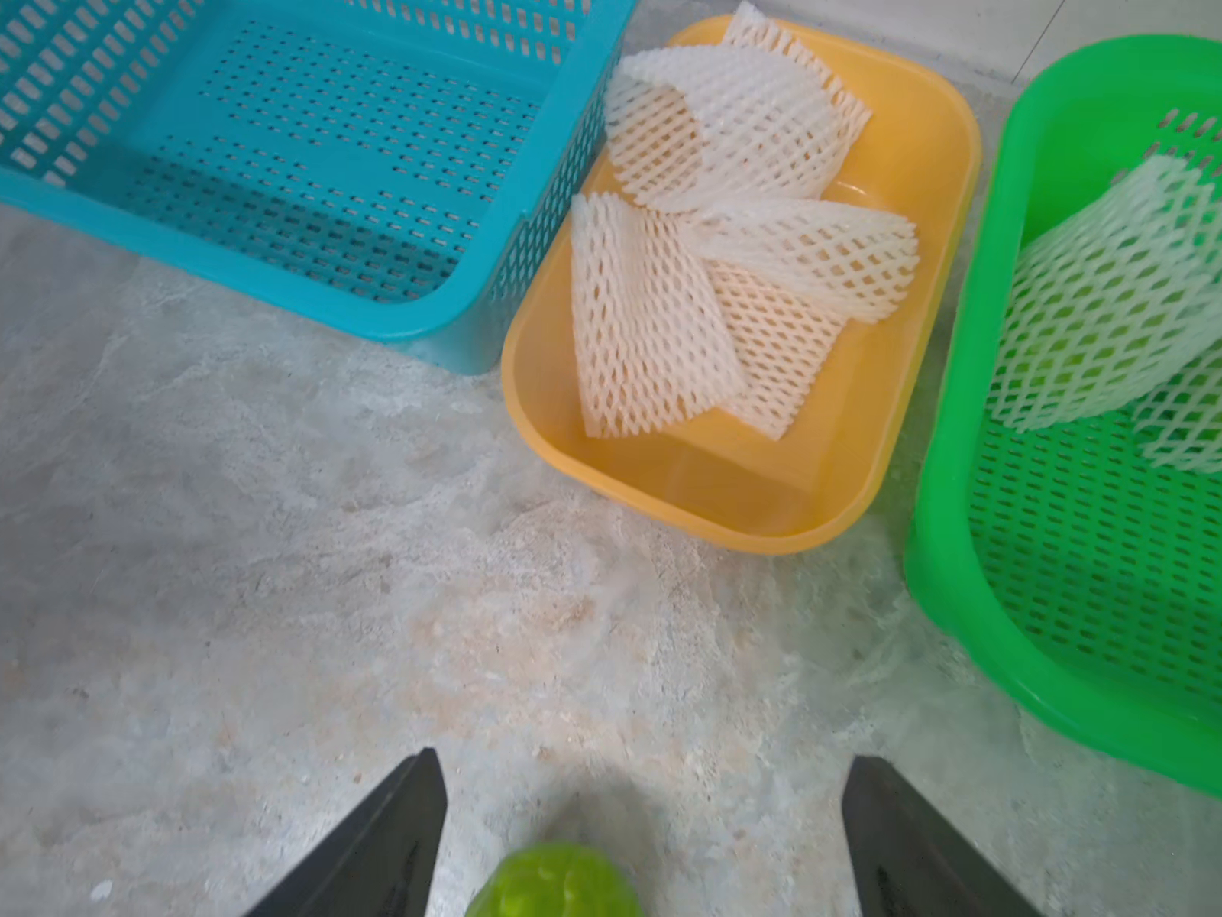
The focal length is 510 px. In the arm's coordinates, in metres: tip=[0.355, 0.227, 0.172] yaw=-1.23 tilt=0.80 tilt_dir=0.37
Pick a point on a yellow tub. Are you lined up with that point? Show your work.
Yellow tub: pixel (722, 533)
Going straight down, the gripper lands at: (653, 717)
Offset right in the picture: about 0.028 m
Offset up in the picture: about 0.066 m
Picture right, in the arm's axes = (cos(yaw), sin(yaw)) = (cos(-1.23), sin(-1.23)) = (0.334, -0.942)
Picture up, in the arm's axes = (-sin(yaw), cos(yaw)) = (0.942, 0.334)
Move = offset right * picture right + offset up * picture up = 0.028 * (0.334, -0.942) + 0.066 * (0.942, 0.334) = (0.072, -0.004) m
Goal = tip + move = (0.355, 0.227) + (0.072, -0.004) = (0.427, 0.223) m
Length of the move = sqrt(0.072^2 + (-0.004)^2) = 0.072 m
Lined up (within 0.02 m)? 0.072 >= 0.02, so no
